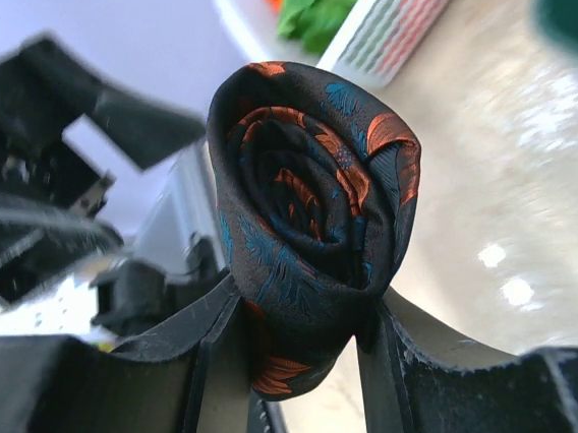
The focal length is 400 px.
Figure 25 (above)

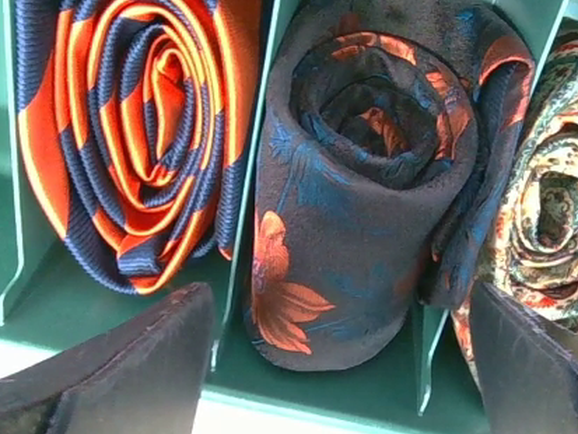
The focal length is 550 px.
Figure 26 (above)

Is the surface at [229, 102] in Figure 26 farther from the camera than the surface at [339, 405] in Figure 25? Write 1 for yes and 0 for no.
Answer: 1
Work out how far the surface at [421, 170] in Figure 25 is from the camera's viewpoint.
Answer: 13.2 inches
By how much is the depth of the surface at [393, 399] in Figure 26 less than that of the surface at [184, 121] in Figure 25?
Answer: 3.7 inches
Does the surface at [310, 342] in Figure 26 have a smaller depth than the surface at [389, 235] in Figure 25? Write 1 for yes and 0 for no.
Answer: 0
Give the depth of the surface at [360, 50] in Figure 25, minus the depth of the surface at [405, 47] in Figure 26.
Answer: 7.0 inches
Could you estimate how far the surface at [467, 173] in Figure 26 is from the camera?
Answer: 4.5 inches
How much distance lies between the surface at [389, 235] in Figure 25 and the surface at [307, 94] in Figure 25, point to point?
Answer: 1.8 inches
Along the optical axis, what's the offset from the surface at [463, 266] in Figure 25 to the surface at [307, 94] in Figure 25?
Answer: -7.0 inches
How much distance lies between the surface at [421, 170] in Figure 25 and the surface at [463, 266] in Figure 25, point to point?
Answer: 3.5 inches
